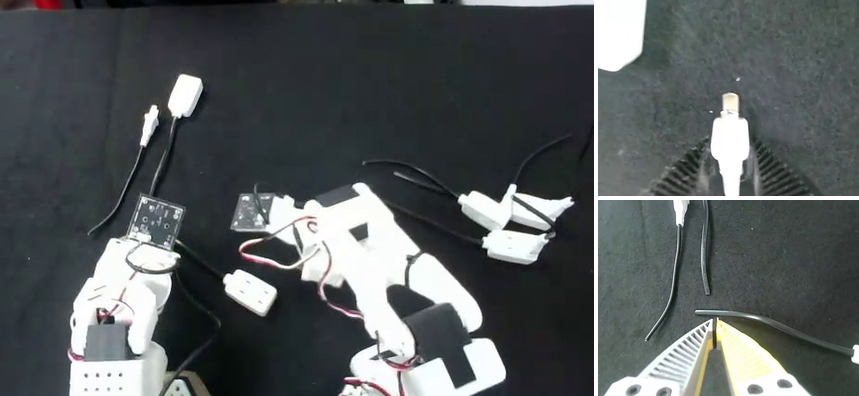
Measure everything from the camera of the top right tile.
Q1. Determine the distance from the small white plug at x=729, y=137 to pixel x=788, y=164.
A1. 1 in

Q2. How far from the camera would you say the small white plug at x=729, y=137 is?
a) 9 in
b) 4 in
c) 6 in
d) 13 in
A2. b

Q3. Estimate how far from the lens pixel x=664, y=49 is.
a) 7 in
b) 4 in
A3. b

